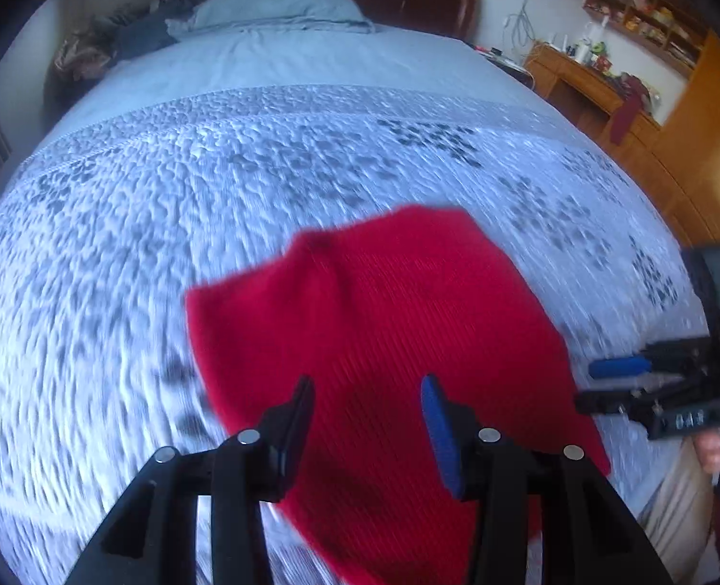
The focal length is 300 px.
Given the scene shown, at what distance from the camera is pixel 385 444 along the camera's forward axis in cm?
14.4

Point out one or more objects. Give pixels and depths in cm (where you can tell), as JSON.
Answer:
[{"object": "pillow", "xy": [277, 7]}, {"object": "wall shelf", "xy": [645, 21]}, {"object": "wide bed", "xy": [282, 137], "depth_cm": 35.9}, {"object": "cluttered wooden desk", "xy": [579, 74]}]

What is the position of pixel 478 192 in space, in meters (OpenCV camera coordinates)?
(0.161, -0.139, 0.365)

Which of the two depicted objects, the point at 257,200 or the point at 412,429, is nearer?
the point at 412,429

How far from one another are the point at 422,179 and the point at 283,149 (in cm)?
18.7

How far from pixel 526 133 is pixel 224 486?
75.4 centimetres

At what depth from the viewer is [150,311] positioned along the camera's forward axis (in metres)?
0.186

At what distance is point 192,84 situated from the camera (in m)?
0.448

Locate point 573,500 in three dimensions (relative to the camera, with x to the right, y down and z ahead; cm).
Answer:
(5.1, 4.9, 4.2)

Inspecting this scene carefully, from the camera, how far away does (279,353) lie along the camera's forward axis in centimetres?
16.3

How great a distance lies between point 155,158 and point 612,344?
0.613 metres

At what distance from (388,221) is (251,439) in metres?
0.208

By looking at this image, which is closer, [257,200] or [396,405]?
[396,405]

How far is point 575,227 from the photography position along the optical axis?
1.173 feet

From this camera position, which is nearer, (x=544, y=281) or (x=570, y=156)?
(x=544, y=281)

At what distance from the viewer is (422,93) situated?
0.546 metres

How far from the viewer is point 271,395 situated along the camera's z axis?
14.8 centimetres

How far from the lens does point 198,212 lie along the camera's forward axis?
10.12 inches
